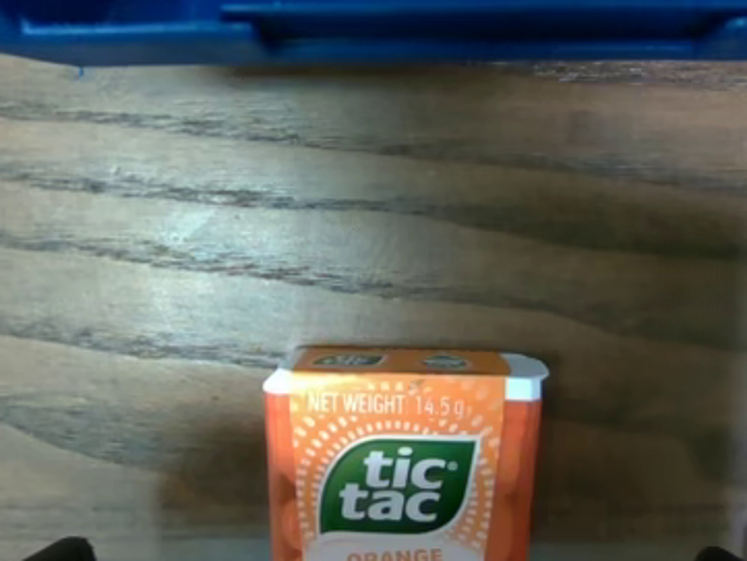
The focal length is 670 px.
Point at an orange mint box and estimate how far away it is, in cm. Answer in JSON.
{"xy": [404, 425], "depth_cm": 9.1}
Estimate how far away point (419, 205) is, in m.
0.101
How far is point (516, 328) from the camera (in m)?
0.104
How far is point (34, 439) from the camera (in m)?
0.111
